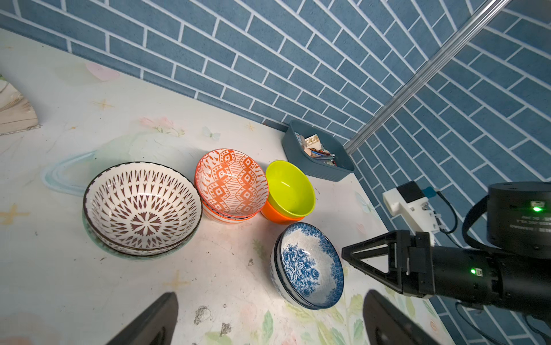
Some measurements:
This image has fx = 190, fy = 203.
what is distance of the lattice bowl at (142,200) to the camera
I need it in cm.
~25.7 cm.
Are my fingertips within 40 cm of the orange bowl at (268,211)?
Yes.
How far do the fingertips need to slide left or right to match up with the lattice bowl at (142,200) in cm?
16.9 cm left.
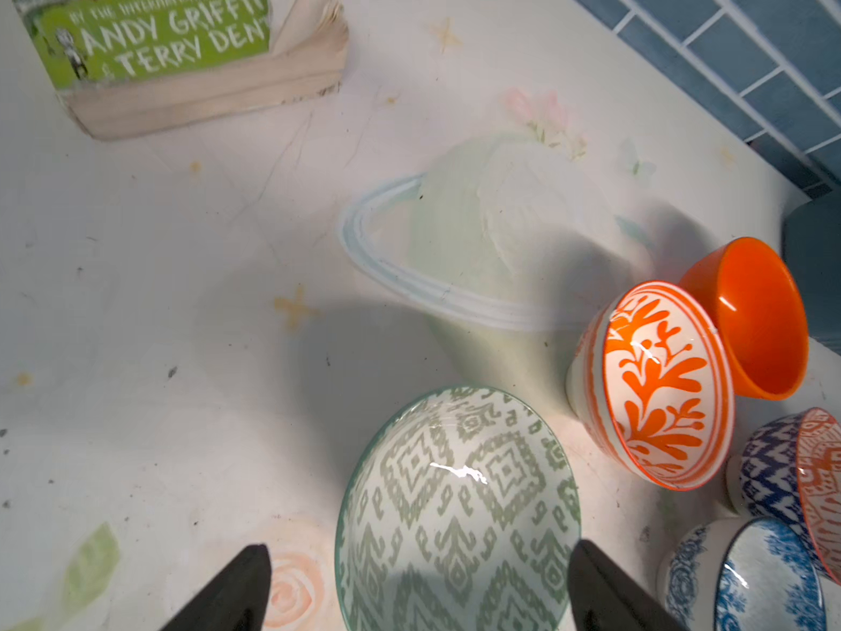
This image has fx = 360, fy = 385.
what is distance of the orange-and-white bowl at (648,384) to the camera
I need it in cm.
~25.3 cm.
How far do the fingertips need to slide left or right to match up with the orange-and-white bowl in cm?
16.3 cm right.
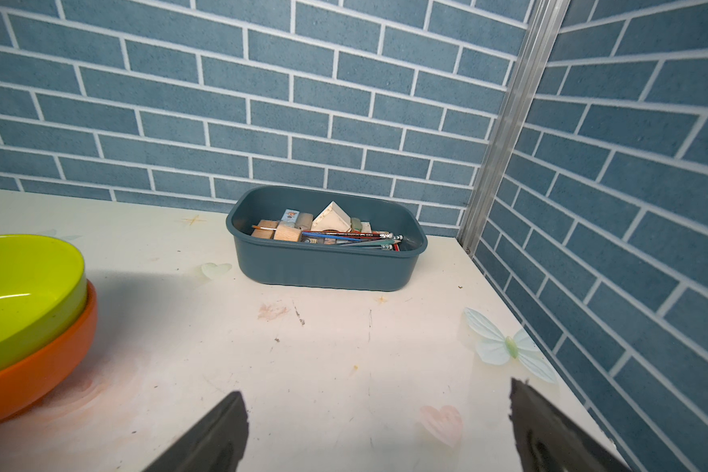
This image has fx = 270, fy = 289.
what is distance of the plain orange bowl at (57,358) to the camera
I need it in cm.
~17.0 cm.
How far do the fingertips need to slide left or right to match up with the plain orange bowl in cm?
20.0 cm left.
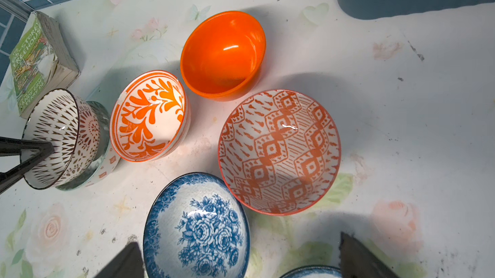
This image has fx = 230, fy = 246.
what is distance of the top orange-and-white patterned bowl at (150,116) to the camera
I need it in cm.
~32.9 cm.
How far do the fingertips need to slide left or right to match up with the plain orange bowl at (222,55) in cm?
2.0 cm left.
